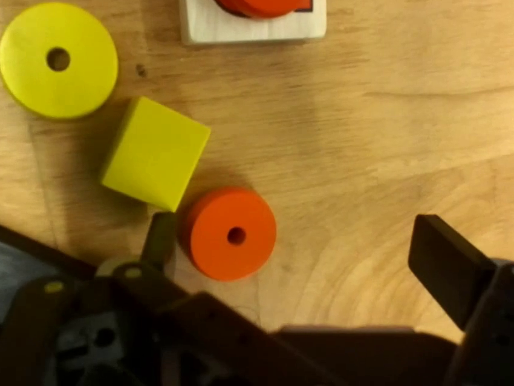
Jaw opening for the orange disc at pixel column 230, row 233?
3.5 cm
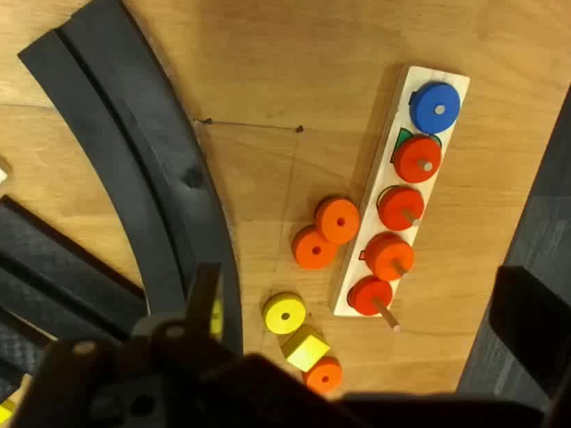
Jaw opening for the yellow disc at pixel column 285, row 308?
3.6 cm
